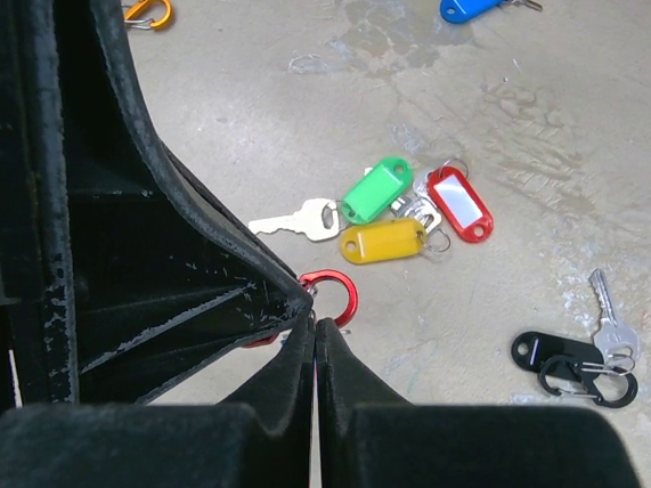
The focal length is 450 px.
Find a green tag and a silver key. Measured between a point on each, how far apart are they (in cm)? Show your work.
Green tag: at (385, 183), depth ≈ 26.0 cm
Silver key: at (307, 221), depth ≈ 26.3 cm
Offset in the image plane ≈ 5.1 cm
Depth offset = 26.3 − 26.0 = 0.3 cm
Straight-line distance = √(offset in the image plane² + depth offset²) = √(5.1² + 0.3²) = 5.1 cm
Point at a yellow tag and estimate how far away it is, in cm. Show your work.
Position in the image: (398, 238)
Edge pixels: (340, 248), (426, 233)
Size in the image = √((426 − 340)² + (248 − 233)²) = 87 px
Physical size ≈ 5.0 cm
Depth = focal length × physical size / size in the image = 450 × 5.0 / 87 = 25.9 cm
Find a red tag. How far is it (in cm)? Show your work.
Position in the image: (452, 193)
Edge pixels: (435, 170), (485, 239)
Size in the image = √((485 − 435)² + (239 − 170)²) = 85 px
Physical size ≈ 4.9 cm
Depth = focal length × physical size / size in the image = 450 × 4.9 / 85 = 25.9 cm
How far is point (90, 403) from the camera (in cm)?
10.2
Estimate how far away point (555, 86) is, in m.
0.268
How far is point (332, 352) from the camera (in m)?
0.109
